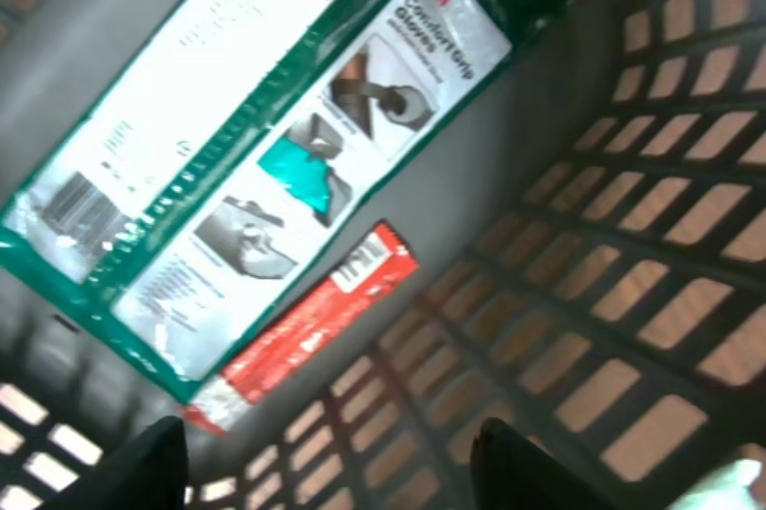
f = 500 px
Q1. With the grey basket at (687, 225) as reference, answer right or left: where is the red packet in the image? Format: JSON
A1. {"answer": "left"}

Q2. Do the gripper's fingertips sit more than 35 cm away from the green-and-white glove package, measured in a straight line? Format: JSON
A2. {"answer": false}

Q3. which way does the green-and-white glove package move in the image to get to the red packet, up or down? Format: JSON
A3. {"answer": "down"}

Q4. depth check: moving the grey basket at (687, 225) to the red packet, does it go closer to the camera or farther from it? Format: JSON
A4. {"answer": "farther"}

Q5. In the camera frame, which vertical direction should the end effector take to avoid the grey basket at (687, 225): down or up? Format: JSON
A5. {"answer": "down"}

